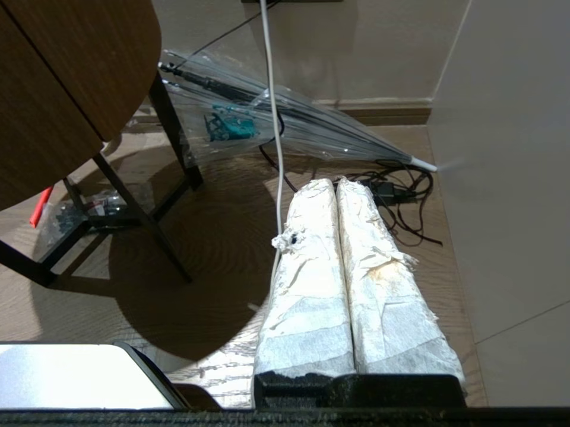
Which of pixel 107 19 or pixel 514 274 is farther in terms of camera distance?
pixel 514 274

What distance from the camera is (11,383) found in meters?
0.461

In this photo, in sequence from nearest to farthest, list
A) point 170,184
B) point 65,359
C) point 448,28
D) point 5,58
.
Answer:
1. point 5,58
2. point 65,359
3. point 448,28
4. point 170,184

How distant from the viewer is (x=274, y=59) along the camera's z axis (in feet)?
2.478

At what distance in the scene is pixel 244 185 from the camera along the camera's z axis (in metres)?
0.891

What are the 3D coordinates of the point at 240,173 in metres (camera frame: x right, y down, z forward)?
(-0.106, -0.096, 0.910)

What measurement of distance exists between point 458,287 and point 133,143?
81.8cm

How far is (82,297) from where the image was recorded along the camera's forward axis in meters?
0.753

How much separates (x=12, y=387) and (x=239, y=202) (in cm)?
51.9

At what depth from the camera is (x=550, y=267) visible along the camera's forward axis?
44.3 cm

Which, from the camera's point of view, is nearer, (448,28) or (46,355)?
(46,355)

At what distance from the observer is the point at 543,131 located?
0.438 m

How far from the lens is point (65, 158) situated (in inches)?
13.70

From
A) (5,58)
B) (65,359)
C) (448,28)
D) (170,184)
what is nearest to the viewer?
(5,58)

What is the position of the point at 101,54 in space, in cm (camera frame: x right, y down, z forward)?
(-15.5, -13.5, 32.4)

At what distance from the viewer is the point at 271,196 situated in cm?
87.0

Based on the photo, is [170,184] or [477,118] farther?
[170,184]

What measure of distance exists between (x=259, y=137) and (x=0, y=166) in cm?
51.8

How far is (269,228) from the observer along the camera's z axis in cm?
82.5

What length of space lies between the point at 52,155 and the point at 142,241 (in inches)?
19.85

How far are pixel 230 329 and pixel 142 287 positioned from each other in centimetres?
20.1

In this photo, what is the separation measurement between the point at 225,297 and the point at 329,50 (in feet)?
1.692

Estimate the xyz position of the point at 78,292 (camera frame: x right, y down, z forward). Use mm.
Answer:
(-408, 156, 759)
